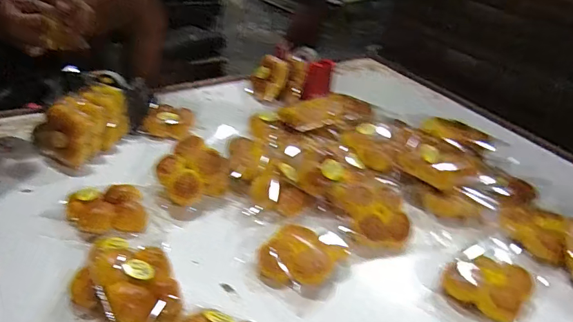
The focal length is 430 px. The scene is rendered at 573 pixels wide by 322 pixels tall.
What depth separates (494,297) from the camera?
67.7 cm

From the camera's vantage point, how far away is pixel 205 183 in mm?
758

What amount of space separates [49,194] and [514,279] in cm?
76.7

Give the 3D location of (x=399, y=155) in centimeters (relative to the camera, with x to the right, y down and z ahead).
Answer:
(20.9, -0.6, 88.7)

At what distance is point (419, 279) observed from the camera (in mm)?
697

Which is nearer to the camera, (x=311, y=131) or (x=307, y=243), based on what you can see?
(x=307, y=243)

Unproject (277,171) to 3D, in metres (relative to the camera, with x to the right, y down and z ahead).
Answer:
(-0.020, 0.021, 0.789)

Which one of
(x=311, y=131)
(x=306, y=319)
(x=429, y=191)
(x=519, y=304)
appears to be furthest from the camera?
(x=311, y=131)

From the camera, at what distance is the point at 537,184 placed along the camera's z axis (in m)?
0.94

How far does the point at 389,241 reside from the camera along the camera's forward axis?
73.9 centimetres

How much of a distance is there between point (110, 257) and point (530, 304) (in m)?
0.60

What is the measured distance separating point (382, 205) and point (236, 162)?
26.6 cm

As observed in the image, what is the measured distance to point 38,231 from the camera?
65.4cm

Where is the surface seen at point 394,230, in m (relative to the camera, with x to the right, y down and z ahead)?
(0.172, 0.117, 0.749)

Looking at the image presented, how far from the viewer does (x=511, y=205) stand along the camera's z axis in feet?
2.91

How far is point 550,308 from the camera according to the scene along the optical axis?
0.70 metres

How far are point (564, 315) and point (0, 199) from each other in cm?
91.2

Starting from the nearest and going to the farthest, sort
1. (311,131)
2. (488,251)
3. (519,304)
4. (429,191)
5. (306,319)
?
(306,319)
(519,304)
(488,251)
(429,191)
(311,131)

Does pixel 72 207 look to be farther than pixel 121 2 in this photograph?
No

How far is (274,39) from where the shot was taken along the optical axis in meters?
2.64

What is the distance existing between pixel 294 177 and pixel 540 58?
89.2 centimetres

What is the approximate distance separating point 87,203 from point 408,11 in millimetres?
1254

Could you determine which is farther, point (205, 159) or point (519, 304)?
point (205, 159)
